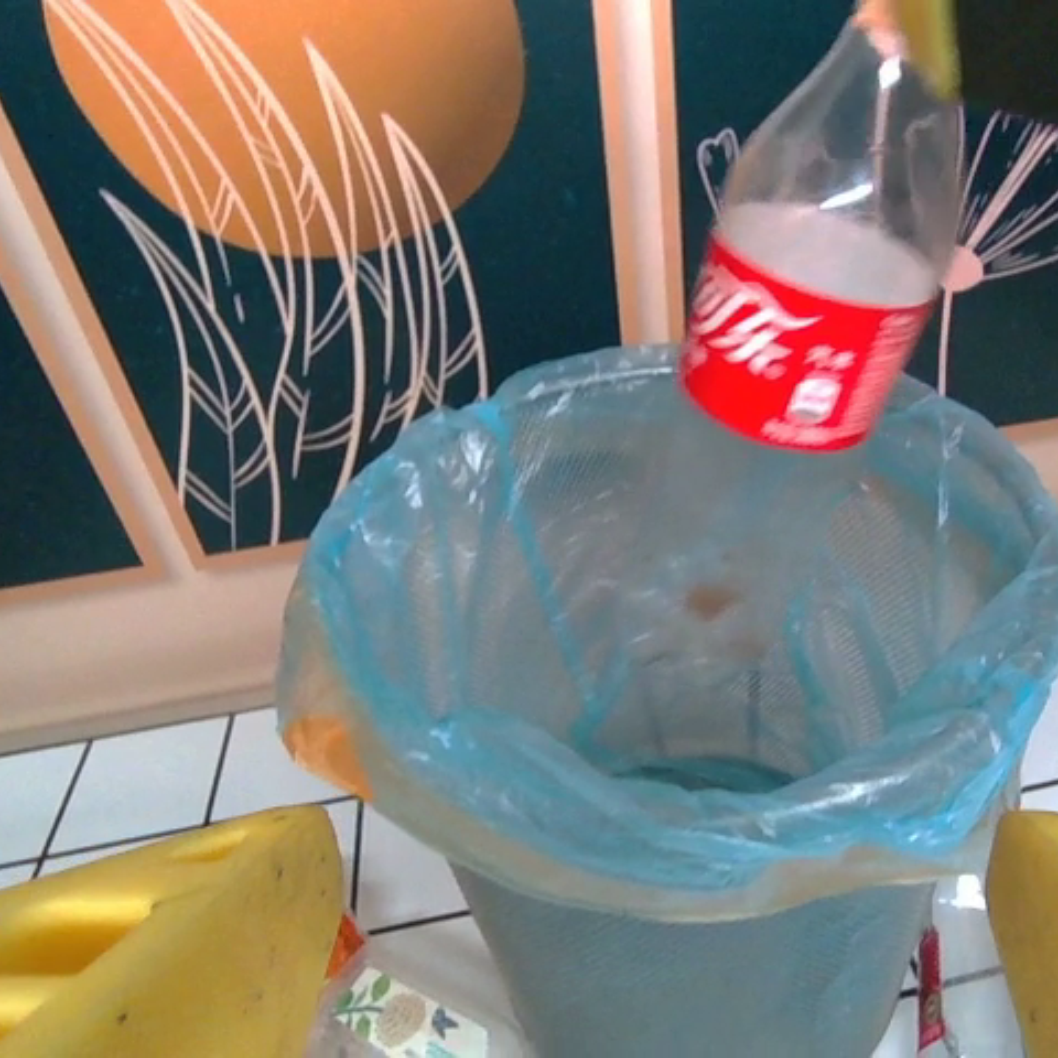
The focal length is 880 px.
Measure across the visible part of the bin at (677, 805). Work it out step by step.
Real span: about 21.8 cm
Edges: (281, 659), (1022, 756)
Span in the image = sqrt((1022 - 281)^2 + (756 - 659)^2) = 747 px
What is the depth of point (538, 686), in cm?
46.7
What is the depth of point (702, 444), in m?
0.429
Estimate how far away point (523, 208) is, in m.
0.520
